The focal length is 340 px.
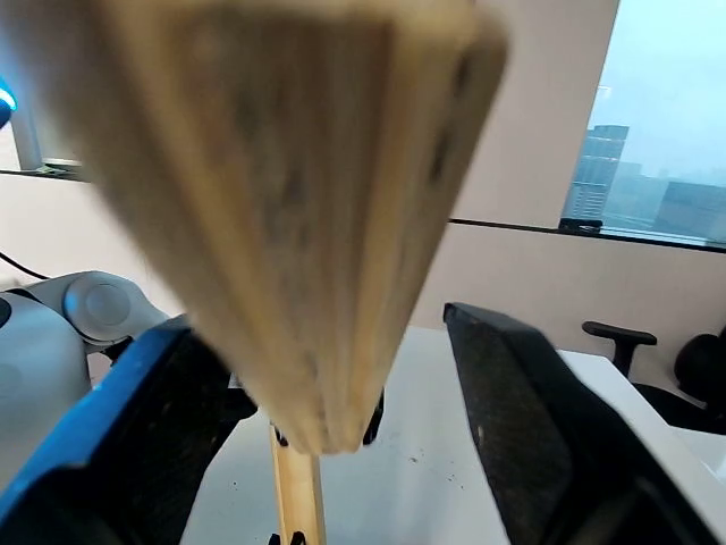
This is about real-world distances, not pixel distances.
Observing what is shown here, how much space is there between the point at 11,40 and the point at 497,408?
0.343ft

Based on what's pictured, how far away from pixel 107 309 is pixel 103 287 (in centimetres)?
2.0

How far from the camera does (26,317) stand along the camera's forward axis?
25.4cm

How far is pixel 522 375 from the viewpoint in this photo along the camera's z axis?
64mm

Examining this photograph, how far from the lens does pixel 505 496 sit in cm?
7.2

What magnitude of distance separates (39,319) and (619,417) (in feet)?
1.146

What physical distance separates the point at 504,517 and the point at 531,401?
31 millimetres

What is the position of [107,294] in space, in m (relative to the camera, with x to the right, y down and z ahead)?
(-0.220, 0.002, 0.308)

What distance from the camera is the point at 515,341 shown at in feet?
0.228

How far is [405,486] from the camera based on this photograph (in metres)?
0.484

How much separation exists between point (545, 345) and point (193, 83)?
0.076 metres

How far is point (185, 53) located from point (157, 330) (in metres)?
0.054

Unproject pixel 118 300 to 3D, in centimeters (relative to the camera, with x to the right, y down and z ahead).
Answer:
(-21.5, 0.7, 31.6)

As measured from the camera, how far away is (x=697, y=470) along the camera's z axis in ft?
1.805

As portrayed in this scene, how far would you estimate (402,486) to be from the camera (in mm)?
484

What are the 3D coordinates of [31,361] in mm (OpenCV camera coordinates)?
(-228, 49, 241)

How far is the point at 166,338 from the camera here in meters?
0.072

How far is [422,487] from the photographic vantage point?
1.596 feet
